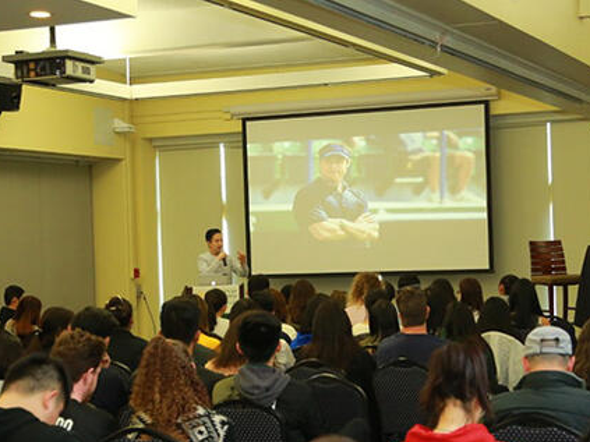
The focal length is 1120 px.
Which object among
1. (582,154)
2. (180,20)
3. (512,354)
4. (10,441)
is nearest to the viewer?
(10,441)

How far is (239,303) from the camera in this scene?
7017 mm

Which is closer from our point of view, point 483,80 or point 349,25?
point 349,25

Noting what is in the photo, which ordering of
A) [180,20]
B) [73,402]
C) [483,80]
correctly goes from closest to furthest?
[73,402], [483,80], [180,20]

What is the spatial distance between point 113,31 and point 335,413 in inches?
267

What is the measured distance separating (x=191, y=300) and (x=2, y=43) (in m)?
5.15

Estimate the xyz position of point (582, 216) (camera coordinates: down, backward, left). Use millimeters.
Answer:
(-49, -12827, -3308)

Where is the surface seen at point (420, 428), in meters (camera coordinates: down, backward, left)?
(0.58, -3.12, -0.35)

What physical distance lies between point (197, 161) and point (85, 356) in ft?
36.3

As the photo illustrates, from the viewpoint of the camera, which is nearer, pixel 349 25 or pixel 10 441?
pixel 10 441

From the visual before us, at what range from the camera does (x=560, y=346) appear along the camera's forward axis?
3.83m

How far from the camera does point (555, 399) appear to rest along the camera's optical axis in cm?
370

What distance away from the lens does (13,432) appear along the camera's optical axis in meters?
2.92

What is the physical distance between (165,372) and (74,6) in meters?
3.77

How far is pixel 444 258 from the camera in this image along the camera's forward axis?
43.3 ft

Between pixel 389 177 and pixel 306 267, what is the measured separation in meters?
1.55

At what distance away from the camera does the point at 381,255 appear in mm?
13468

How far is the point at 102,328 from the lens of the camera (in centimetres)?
597

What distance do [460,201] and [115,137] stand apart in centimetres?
458

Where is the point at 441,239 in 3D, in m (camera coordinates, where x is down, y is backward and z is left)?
(0.21, -13.18, -1.73)

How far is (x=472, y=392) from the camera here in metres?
3.20

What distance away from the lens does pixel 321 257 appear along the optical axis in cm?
1384

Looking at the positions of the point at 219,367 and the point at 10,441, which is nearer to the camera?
the point at 10,441
